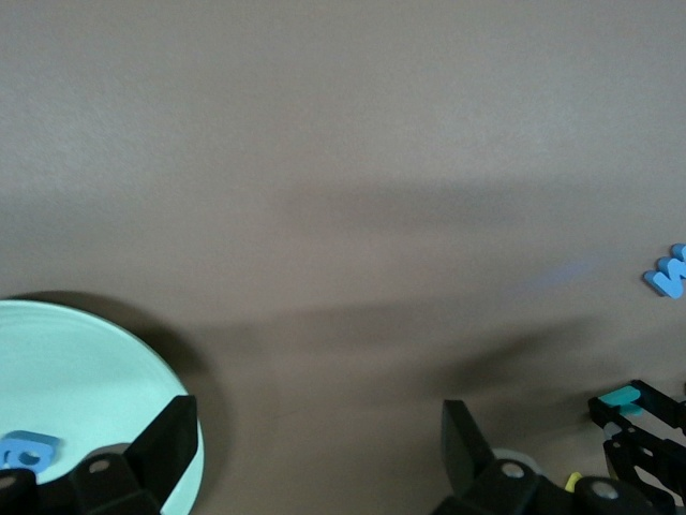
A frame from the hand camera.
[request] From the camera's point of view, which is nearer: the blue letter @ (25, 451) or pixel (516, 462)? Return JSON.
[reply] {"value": "pixel (516, 462)"}
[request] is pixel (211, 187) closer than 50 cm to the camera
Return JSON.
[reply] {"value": true}
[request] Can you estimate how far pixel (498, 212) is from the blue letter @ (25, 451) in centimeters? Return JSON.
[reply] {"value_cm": 34.1}
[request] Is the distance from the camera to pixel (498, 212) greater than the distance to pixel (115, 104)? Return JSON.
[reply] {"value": true}
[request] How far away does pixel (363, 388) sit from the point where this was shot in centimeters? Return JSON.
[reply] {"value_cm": 30.0}
